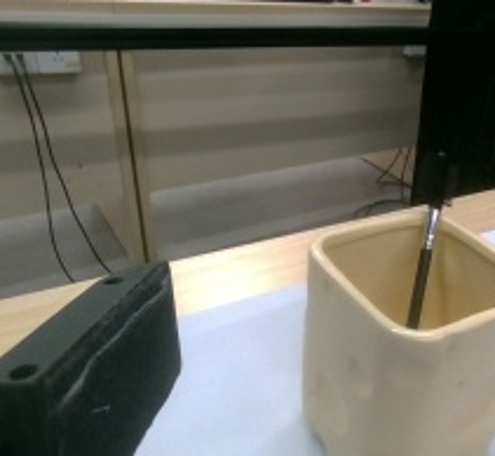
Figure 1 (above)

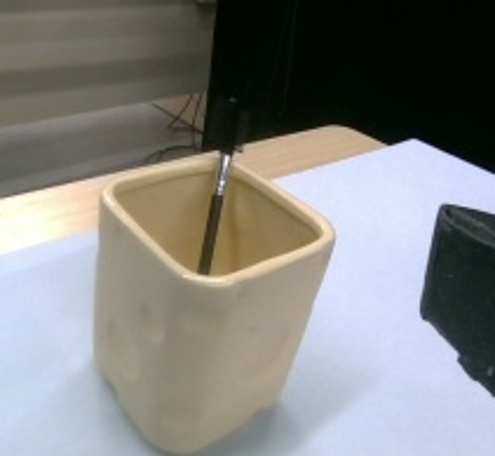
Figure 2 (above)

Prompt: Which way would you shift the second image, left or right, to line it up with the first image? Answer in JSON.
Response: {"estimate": "right"}

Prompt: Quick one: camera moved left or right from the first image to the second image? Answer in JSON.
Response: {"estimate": "right"}

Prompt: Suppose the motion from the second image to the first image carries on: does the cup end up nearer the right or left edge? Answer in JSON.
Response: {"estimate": "right"}

